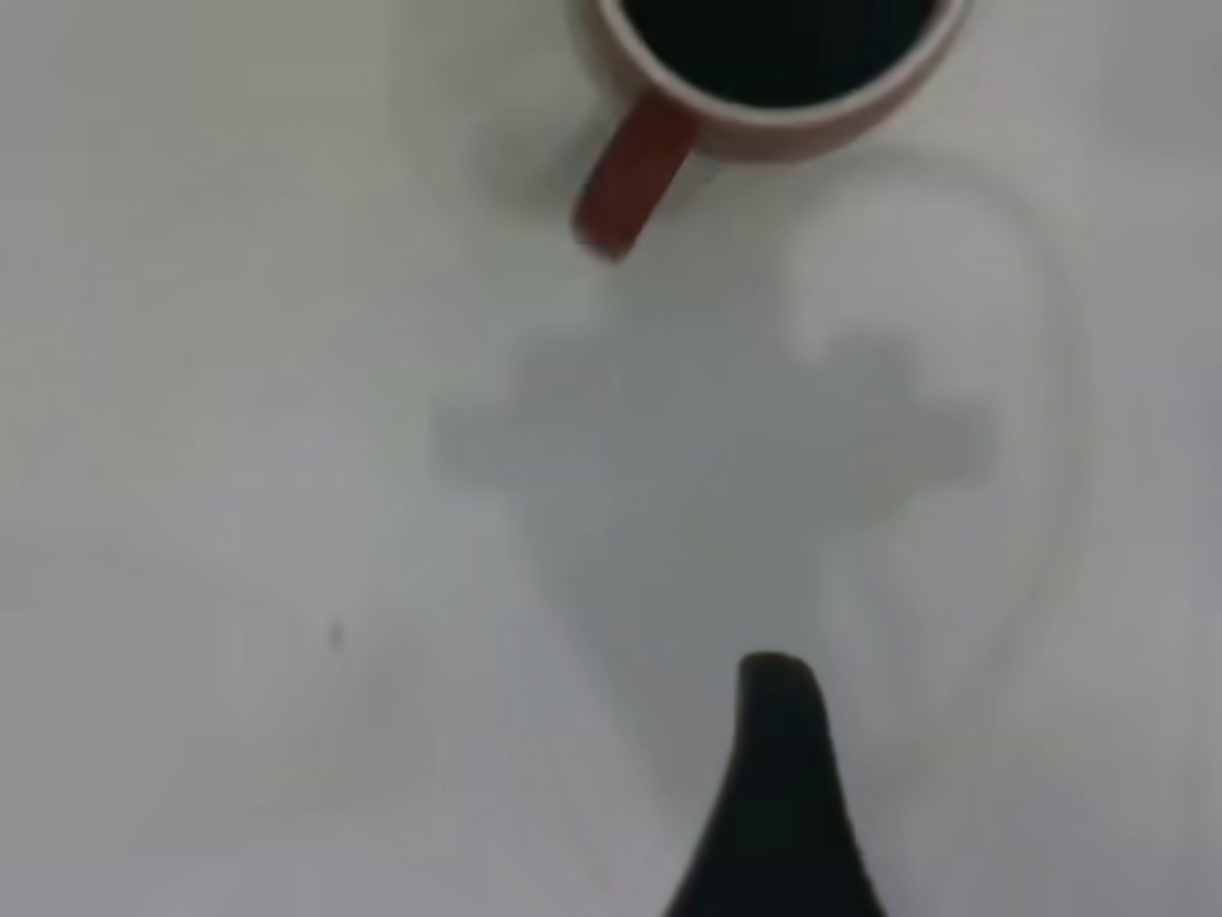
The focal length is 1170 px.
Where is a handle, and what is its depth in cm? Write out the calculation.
Position in the image: (634, 172)
Endpoints: (590, 245), (675, 104)
Size in pixels = sqrt((675 - 590)^2 + (245 - 104)^2) = 165 px
Actual size ≈ 3.8 cm
Depth = focal length * actual size / size in pixels = 1170 * 3.8 / 165 = 26.9 cm
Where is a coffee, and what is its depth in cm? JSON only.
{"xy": [753, 52], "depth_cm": 31.6}
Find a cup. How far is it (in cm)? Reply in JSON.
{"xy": [676, 119], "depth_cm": 25.5}
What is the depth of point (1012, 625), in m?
0.358
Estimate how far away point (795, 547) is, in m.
0.360
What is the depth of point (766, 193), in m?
0.340
